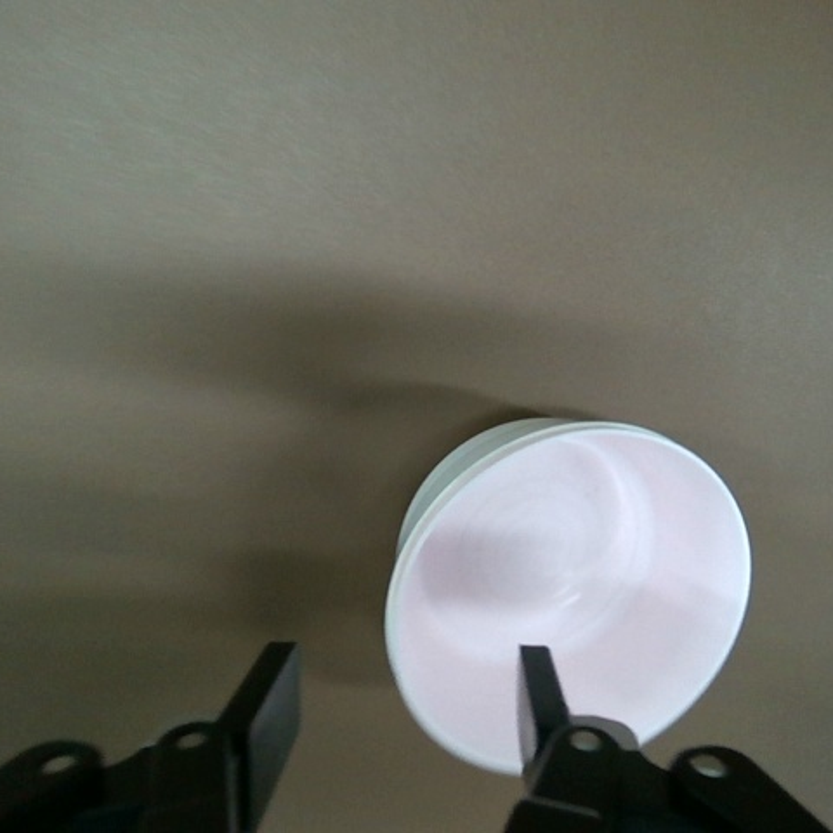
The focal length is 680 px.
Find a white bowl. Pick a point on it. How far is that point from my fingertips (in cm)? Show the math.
Where the fingertips would meet: pixel (407, 678), depth ~ 16.4 cm
White bowl: pixel (585, 538), depth ~ 25.6 cm
Ahead = object depth - fingertip depth = 25.6 - 16.4 = 9.2 cm
Right of the fingertips ~ 6.2 cm
Down from the fingertips ~ -1.9 cm
Distance = sqrt(ahead**2 + right**2 + down**2) = sqrt(9.2**2 + 6.2**2 + (-1.9)**2) = 11.3 cm
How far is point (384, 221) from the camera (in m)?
0.212
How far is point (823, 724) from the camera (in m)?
0.340
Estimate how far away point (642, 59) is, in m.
0.216
